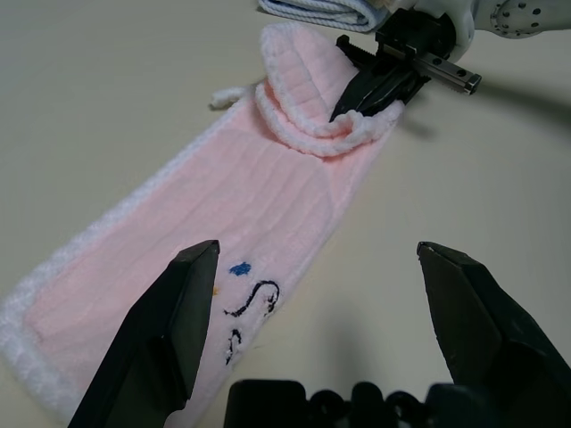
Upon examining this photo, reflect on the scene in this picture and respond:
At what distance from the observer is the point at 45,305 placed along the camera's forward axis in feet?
0.564

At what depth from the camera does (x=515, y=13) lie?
0.937ft

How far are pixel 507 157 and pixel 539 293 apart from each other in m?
0.131

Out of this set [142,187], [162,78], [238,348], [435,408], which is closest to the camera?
[435,408]

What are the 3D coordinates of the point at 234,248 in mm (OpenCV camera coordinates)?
(-28, 16, 197)

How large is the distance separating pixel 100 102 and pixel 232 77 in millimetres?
119

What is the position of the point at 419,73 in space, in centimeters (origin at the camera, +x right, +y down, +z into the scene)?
(11.1, -12.0, 28.7)

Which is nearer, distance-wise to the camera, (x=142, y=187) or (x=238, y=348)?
(x=238, y=348)

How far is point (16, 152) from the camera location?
24.5cm

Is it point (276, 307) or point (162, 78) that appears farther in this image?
point (162, 78)

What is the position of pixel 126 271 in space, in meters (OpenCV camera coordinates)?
(-0.083, 0.028, 0.185)

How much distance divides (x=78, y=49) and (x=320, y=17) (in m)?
0.276

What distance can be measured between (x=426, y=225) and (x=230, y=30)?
1.073 ft

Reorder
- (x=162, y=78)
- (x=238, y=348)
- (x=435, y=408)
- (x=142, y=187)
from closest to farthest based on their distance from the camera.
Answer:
(x=435, y=408)
(x=238, y=348)
(x=142, y=187)
(x=162, y=78)

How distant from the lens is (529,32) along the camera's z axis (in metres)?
0.292

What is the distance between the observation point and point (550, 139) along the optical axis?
308 millimetres

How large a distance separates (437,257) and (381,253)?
0.106m

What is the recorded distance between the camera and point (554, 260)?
21.7cm

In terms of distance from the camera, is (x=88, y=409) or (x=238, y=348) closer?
(x=88, y=409)

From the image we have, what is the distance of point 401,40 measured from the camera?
275 millimetres

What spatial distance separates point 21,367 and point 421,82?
0.337 m

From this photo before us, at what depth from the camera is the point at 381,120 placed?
0.269 m

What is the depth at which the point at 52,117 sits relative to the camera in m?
0.274
